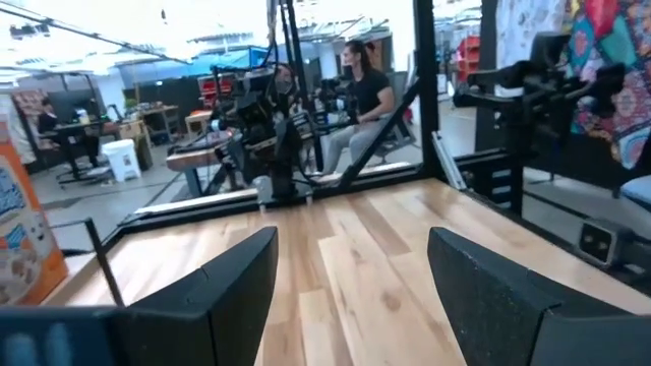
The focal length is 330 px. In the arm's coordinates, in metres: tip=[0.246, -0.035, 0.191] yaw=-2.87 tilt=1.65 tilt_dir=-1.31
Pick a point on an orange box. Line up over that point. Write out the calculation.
Orange box: at (33, 263)
Spot straight below the gripper: below the image
Error right in the image ≈ -0.215 m
Error up in the image ≈ 0.095 m
Image right, in the arm's axes = (cos(yaw), sin(yaw)) = (cos(-2.87), sin(-2.87)) = (-0.963, -0.268)
Image up, in the arm's axes = (-sin(yaw), cos(yaw)) = (0.268, -0.963)
Move = error right × image right + error up × image up = -0.215 × (-0.963, -0.268) + 0.095 × (0.268, -0.963) = (0.233, -0.034) m
Target = tip + move = (0.246, -0.035) + (0.233, -0.034) = (0.479, -0.069) m
Length of the move = √(0.233² + (-0.034)²) = 0.235 m
Lined up before moving (within 0.02 m)? 0.235 ≥ 0.02, so no
